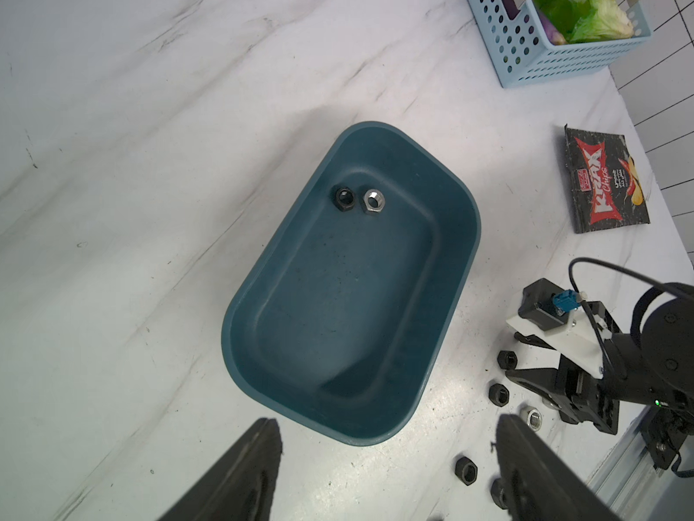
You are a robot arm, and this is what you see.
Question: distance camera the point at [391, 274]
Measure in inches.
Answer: 12.3

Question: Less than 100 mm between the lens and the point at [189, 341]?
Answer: no

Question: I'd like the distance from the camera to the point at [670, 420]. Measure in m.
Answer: 0.387

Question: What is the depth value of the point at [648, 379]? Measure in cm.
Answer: 21.6

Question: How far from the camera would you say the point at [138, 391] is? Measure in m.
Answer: 0.245

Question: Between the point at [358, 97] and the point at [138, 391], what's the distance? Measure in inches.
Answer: 13.3

